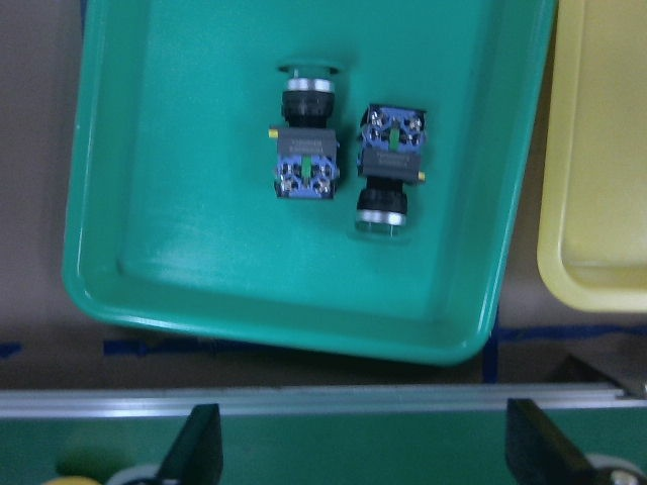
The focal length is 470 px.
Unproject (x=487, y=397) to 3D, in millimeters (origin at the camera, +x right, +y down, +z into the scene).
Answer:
(86, 82, 249)

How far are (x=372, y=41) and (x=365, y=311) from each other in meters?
0.165

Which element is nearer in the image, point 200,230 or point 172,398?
point 172,398

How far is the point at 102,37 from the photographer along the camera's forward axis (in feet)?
0.835

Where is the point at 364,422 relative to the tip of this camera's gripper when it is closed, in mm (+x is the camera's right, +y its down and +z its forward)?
(8, 34, 79)

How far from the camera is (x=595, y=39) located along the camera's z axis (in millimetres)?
284

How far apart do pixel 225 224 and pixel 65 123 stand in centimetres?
11.2

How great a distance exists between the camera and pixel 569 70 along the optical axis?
10.11 inches

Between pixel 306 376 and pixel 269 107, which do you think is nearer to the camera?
pixel 269 107

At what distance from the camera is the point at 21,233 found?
28.8 centimetres

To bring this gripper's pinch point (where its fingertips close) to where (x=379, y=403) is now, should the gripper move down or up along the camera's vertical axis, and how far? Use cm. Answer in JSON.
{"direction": "down", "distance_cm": 2.6}

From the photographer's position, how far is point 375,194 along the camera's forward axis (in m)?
0.261

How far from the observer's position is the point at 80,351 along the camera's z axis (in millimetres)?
299

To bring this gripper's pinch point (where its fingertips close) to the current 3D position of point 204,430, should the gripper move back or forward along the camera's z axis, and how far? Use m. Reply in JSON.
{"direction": "back", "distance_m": 0.032}

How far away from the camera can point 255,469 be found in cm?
24.0

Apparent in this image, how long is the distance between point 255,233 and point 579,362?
0.226 m

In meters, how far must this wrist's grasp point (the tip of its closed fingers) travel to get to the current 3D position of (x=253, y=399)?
0.103

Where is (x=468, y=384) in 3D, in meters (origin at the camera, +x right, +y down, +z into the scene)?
(0.095, 0.094, 0.312)

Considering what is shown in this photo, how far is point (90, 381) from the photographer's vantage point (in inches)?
11.89

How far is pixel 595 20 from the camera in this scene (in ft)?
0.928

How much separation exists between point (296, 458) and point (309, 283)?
102mm

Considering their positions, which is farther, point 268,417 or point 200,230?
point 200,230

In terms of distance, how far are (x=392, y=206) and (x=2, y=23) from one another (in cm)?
25.1

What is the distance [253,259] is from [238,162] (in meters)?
0.060

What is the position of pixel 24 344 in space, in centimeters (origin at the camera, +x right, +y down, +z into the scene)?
(-19.1, 6.5, 29.7)
